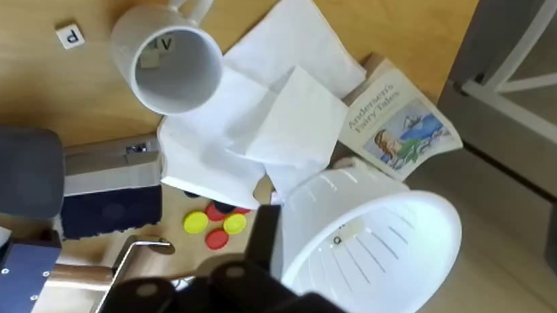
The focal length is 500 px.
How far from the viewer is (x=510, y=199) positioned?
1.34m

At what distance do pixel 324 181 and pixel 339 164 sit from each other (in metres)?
0.08

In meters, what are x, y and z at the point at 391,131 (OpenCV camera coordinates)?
(0.163, -0.037, 0.703)

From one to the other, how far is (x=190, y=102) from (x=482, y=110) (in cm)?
108.0

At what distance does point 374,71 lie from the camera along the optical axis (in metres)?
0.65

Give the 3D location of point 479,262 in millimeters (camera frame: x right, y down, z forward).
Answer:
(496, 262, 1185)

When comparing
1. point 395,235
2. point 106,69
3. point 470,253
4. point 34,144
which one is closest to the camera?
point 34,144

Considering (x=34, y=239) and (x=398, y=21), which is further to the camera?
(x=398, y=21)

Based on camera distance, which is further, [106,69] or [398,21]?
[398,21]

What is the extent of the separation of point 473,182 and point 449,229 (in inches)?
34.95

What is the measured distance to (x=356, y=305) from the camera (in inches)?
27.22

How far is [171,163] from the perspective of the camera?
54.6cm

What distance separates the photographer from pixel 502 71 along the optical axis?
1.26 m

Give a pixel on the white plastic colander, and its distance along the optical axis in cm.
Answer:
(389, 251), 71.1 cm

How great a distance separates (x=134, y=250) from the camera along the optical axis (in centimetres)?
60.3

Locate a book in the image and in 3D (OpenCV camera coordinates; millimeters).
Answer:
[409, 134], at (193, -32, 715)

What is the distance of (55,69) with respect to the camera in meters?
0.49

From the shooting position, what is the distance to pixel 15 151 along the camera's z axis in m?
0.47

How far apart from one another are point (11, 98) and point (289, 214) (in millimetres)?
318
